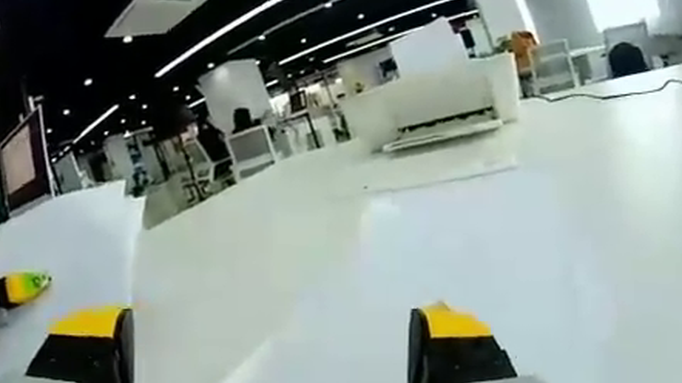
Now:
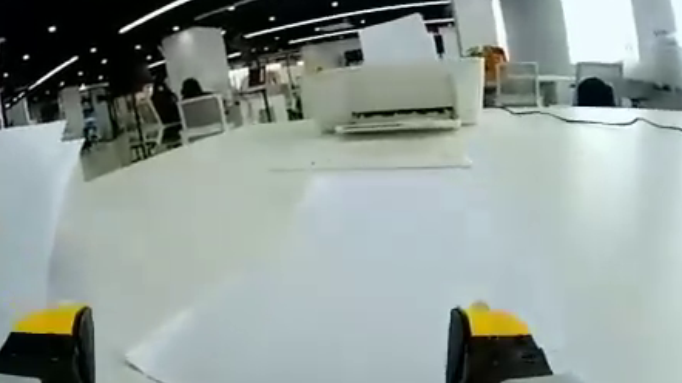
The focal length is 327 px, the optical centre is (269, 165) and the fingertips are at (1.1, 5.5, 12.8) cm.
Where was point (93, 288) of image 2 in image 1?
[175, 333]
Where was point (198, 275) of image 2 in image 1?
[273, 310]
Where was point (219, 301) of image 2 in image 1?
[296, 332]
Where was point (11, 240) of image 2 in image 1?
[87, 296]
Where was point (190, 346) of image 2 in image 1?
[273, 377]
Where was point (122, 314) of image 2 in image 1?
[207, 353]
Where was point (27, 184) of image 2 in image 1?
[96, 243]
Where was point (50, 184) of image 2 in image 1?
[119, 241]
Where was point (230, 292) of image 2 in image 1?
[305, 322]
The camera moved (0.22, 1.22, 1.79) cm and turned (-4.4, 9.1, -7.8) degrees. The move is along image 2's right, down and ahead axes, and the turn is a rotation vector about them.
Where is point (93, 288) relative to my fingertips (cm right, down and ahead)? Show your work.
Match in image 1: (175, 333)
Lens distortion: too large to triangulate
Estimated depth ≈ 22.9 cm
Right of the camera ≈ -14.7 cm
Down from the camera ≈ 10.2 cm
From the fingertips = (right, down, depth) − fingertips = (-14.7, 10.2, 22.9) − (1.1, 5.5, 12.8) = (-15.8, 4.7, 10.1) cm
Is that point where the fingertips would close? no
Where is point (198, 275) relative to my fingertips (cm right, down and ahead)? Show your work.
Match in image 1: (273, 310)
Lens distortion: small
Without the rotation = (273, 310) rotated by (4.4, -9.1, 7.8) degrees = (204, 279)
Parallax in x = 204 − 198 = 6 px, too small to triangulate
Estimated depth ≈ 23.7 cm
Right of the camera ≈ -5.5 cm
Down from the camera ≈ 8.5 cm
From the fingertips = (right, down, depth) − fingertips = (-5.5, 8.5, 23.7) − (1.1, 5.5, 12.8) = (-6.6, 3.0, 10.9) cm
Is that point where the fingertips would close? no
